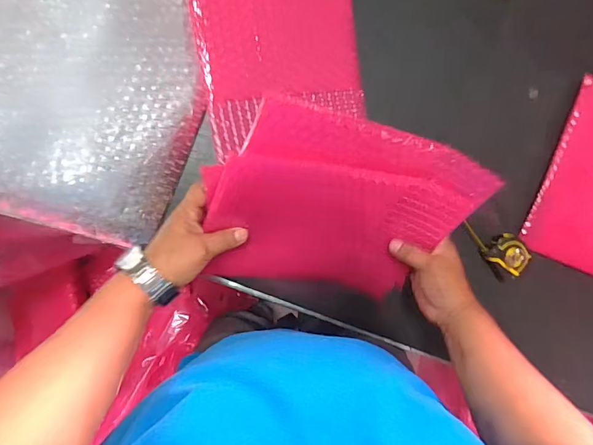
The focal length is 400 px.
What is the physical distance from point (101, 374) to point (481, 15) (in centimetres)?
62.1

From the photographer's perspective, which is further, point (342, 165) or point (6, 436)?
point (342, 165)

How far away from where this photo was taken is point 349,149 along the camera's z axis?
0.362 meters

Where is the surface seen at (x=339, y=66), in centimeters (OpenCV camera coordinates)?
(5.8, -20.6, 52.9)

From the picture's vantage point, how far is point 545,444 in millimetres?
303

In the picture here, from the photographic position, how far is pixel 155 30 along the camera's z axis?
1.578 feet

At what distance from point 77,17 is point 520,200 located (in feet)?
1.961

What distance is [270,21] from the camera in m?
0.500

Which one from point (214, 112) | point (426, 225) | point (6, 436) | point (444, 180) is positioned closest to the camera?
point (6, 436)

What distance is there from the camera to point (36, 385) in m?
0.317

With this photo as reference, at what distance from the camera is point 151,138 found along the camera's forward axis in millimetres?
500

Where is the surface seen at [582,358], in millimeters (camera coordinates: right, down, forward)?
(455, 215, 608)

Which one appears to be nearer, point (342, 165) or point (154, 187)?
point (342, 165)

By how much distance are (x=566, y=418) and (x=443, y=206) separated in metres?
0.216

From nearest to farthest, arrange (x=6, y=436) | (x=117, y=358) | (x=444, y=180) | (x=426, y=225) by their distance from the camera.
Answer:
(x=6, y=436)
(x=117, y=358)
(x=444, y=180)
(x=426, y=225)

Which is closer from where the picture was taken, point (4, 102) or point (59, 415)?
point (59, 415)

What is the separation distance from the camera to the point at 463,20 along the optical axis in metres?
0.541

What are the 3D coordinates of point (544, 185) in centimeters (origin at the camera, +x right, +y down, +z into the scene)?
(36.2, -5.4, 56.2)

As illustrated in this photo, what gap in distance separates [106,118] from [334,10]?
31.0cm

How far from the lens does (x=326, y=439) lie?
8.72 inches

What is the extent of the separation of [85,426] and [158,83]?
1.199ft

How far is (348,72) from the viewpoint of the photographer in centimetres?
53.1

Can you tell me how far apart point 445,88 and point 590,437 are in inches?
17.19
